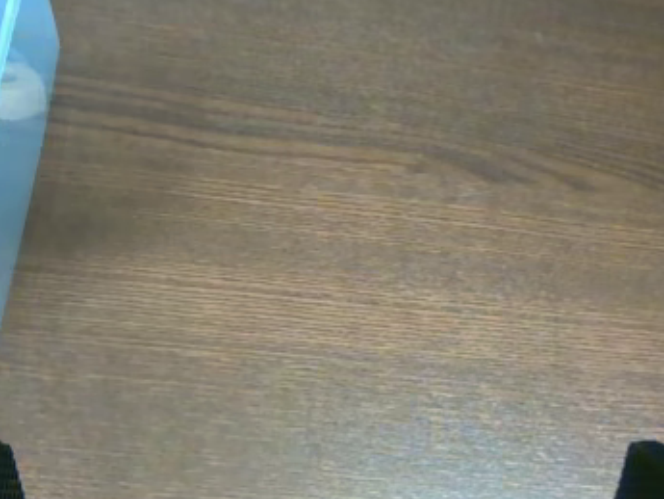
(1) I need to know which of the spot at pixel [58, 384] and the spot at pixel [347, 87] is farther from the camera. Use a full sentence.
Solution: Comparing the spot at pixel [58, 384] with the spot at pixel [347, 87], the object at greater depth is the spot at pixel [347, 87].
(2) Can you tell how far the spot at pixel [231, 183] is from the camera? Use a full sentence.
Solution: In camera coordinates, the spot at pixel [231, 183] has a depth of 312 mm.
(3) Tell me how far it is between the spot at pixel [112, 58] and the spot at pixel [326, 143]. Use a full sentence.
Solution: The distance of the spot at pixel [112, 58] from the spot at pixel [326, 143] is about 120 mm.
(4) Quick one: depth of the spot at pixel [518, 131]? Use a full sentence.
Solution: The range from the camera to the spot at pixel [518, 131] is 351 mm.
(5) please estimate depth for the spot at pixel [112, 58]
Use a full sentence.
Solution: From the viewpoint of this photo, the spot at pixel [112, 58] is 321 mm away.
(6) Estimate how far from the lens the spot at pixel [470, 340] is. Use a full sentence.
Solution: In this image, the depth of the spot at pixel [470, 340] is roughly 309 mm.
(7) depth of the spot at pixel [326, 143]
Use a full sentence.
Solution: From the lens, the spot at pixel [326, 143] is about 328 mm away.
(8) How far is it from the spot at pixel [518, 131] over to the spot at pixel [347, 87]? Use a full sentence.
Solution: The actual distance between the spot at pixel [518, 131] and the spot at pixel [347, 87] is close to 99 mm.
